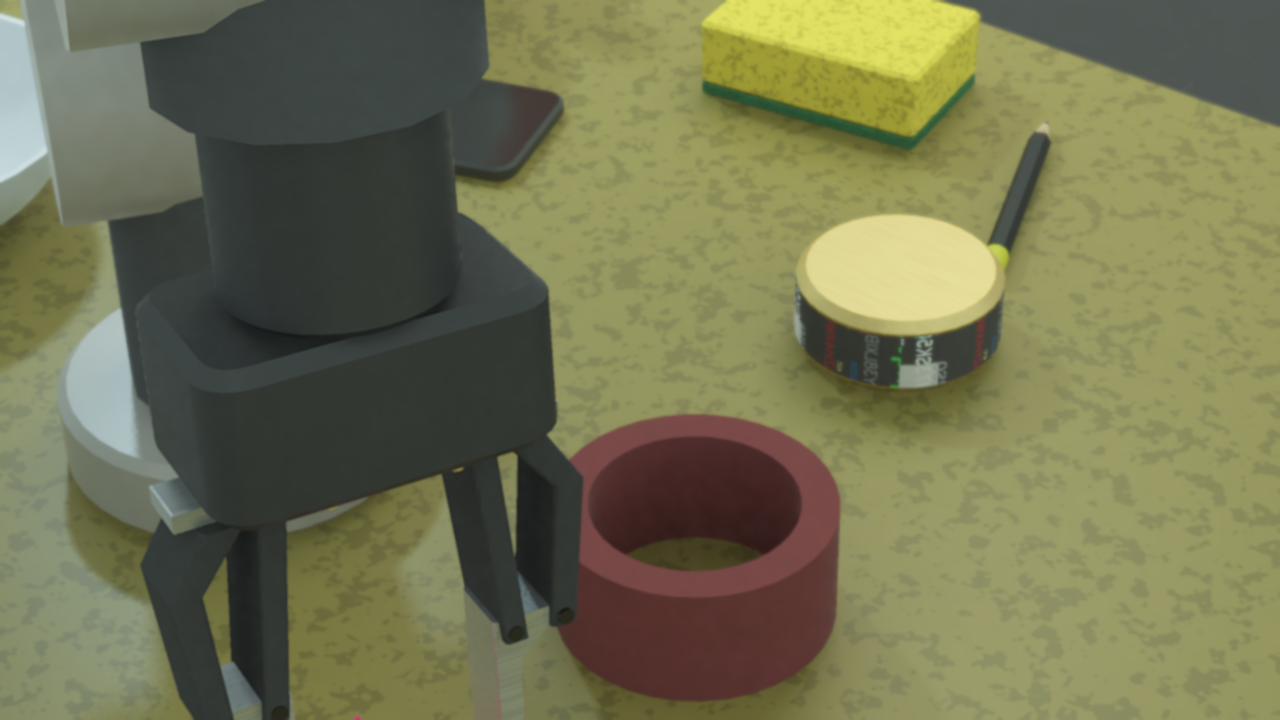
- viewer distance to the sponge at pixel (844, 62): 48.0 in.
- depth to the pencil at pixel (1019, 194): 46.3 in.
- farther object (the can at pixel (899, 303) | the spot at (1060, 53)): The spot at (1060, 53).
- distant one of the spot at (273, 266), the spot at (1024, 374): The spot at (1024, 374).
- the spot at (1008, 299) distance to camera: 44.4 in.
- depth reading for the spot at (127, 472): 39.1 in.
